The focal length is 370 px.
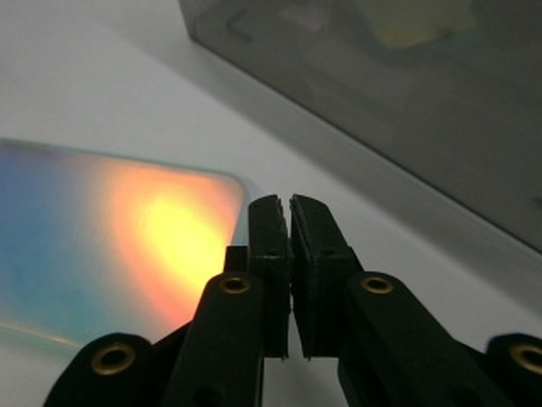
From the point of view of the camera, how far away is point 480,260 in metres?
0.128

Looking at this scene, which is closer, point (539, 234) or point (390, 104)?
point (539, 234)

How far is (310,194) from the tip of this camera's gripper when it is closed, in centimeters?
3.6

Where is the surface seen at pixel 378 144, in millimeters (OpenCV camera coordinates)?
(43, -23, 149)

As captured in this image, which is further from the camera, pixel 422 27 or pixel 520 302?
pixel 422 27

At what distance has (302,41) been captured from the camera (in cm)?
18.4

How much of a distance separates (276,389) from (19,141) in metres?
0.155

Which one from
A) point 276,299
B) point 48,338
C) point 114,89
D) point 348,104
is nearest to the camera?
point 276,299

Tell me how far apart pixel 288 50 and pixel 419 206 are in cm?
9.8

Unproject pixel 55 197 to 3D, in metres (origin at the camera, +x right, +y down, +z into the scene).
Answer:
(-0.090, -0.002, 0.148)

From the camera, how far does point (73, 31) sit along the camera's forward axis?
205mm

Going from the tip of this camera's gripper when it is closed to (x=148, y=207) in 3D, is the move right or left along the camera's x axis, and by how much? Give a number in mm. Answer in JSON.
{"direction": "left", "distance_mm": 52}

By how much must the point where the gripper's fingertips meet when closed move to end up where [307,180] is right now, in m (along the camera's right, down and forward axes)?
(0.011, -0.015, 0.035)

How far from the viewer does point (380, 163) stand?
5.88 inches

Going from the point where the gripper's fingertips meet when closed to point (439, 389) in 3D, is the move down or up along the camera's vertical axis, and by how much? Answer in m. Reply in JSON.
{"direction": "down", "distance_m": 0.017}

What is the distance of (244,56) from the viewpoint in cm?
17.9

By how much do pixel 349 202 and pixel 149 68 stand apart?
4.82 inches

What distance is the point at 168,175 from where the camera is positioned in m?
0.151

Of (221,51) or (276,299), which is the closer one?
(276,299)

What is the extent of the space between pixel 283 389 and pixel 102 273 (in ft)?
0.244

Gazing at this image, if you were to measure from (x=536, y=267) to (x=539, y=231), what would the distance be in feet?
0.041

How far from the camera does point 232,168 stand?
152mm

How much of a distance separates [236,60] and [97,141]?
7.6 cm

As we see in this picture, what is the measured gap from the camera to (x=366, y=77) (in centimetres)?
16.8

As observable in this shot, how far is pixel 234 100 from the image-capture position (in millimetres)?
171

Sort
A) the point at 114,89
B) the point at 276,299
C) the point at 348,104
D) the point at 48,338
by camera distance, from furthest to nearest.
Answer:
the point at 114,89, the point at 348,104, the point at 48,338, the point at 276,299

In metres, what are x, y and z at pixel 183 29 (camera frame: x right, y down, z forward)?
(-0.048, -0.095, 0.199)
